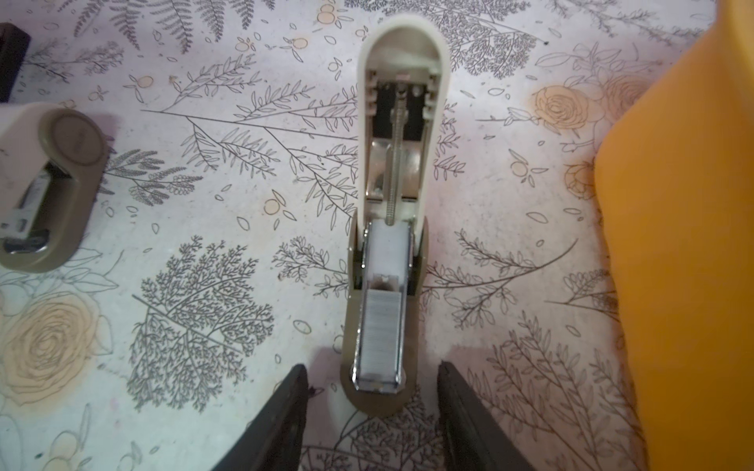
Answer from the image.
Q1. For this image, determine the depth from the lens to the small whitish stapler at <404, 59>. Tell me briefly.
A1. Somewhere near 62 mm.

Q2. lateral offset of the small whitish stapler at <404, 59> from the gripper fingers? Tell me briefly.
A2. Roughly 9 mm right for the small whitish stapler at <404, 59>.

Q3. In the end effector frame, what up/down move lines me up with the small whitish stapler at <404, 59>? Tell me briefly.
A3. About 93 mm up.

